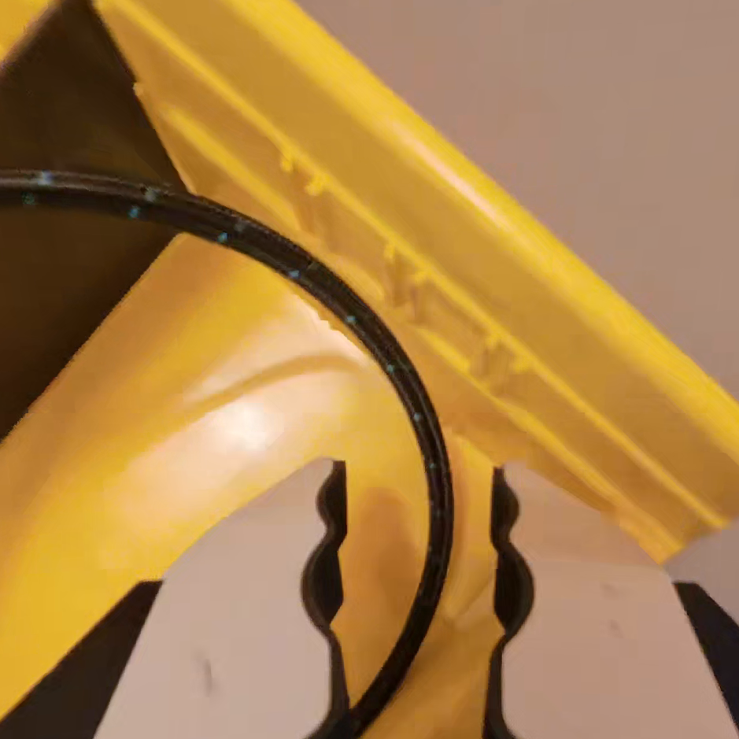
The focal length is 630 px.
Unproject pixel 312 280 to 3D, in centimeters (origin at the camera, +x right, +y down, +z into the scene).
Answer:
(-1.0, -1.4, 12.4)

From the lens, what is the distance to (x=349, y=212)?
0.122m

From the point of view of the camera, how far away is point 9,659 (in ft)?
0.579

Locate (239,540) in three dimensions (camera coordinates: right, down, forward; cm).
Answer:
(-2.0, 2.8, 9.9)

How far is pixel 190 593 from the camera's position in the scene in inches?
3.45

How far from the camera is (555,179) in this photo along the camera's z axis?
20.0 centimetres

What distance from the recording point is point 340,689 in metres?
0.069

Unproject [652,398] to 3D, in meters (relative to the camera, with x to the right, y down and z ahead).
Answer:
(0.042, 0.005, 0.091)

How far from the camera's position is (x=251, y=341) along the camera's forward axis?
191 mm

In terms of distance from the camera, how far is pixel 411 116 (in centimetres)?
9.5

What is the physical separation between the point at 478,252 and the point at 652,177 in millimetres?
125

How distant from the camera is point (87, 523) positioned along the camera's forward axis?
182 millimetres

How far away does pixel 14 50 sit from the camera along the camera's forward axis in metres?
0.126
